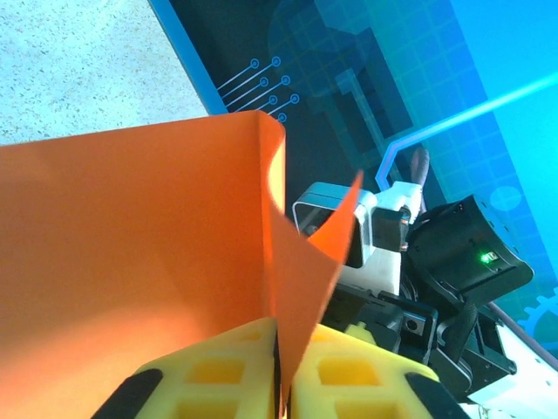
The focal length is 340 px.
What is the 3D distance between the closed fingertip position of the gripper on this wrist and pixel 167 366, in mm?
37

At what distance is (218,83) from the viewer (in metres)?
0.680

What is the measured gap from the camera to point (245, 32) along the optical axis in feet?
2.048

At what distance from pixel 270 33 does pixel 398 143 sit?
0.301 meters

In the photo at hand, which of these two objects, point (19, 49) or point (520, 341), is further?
point (19, 49)

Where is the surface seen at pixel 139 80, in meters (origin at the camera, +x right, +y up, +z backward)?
(-0.206, 0.188, -0.496)

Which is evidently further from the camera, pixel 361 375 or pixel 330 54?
pixel 330 54

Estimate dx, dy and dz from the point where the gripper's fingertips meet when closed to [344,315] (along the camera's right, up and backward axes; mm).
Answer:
(38, -30, -111)

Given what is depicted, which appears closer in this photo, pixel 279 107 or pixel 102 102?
pixel 102 102

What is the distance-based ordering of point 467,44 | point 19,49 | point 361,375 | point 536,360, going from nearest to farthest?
point 361,375 < point 536,360 < point 19,49 < point 467,44

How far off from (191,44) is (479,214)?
0.632 meters

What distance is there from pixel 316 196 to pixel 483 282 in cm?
14.1

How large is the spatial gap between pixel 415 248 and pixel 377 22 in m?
0.438

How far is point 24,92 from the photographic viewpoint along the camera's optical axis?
0.350m

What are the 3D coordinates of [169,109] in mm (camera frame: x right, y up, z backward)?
(-171, 155, -528)

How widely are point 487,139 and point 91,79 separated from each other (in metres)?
0.577

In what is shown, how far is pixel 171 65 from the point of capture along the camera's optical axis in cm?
57.1

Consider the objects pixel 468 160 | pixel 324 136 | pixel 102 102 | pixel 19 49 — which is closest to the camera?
pixel 19 49

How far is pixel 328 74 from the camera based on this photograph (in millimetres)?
595

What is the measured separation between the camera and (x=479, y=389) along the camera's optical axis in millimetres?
277

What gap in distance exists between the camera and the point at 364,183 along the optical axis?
0.634 metres

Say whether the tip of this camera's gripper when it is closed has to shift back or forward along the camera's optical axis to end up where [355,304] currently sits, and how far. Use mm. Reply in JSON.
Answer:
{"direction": "forward", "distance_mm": 108}

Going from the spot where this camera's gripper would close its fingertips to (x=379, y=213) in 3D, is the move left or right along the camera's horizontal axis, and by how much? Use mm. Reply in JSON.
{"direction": "right", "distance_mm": 54}

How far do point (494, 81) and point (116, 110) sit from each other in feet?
1.772

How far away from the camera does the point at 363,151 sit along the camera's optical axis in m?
0.618

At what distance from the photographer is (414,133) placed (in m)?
0.572

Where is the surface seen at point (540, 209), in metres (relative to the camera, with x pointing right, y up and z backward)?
(0.413, 0.000, -0.531)
